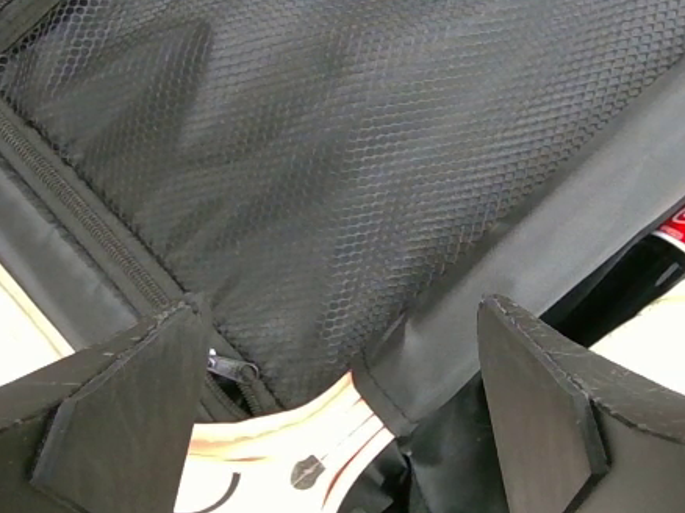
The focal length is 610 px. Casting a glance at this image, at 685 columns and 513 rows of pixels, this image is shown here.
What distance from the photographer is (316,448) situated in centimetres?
22.9

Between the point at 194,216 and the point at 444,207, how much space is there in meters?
0.103

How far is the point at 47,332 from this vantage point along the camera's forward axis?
0.815ft

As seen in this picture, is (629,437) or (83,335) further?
(83,335)

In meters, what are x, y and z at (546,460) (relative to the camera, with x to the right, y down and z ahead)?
(0.031, 0.031, 0.092)

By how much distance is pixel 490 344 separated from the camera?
0.131 metres

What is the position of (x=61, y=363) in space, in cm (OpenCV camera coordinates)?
(-4.6, 1.7, 10.1)

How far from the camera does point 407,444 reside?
0.317 m

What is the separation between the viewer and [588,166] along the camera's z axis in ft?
0.697

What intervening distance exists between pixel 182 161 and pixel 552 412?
20.3 cm

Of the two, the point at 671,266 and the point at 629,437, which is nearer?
the point at 629,437

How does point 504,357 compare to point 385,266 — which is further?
point 385,266

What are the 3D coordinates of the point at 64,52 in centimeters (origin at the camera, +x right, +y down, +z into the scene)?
(-11.7, -8.6, 25.9)

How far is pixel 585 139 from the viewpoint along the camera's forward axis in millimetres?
220

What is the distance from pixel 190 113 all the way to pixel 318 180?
0.062 meters

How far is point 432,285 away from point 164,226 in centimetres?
11.4

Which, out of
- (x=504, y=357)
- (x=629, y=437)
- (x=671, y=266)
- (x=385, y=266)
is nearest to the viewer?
(x=629, y=437)

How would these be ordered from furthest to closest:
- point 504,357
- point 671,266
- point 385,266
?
point 671,266, point 385,266, point 504,357

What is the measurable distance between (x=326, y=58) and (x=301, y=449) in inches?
6.02

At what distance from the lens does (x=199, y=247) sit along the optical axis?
0.255 meters

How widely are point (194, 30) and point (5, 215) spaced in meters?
0.109

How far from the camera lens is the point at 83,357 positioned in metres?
0.103

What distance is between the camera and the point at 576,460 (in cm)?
7.8
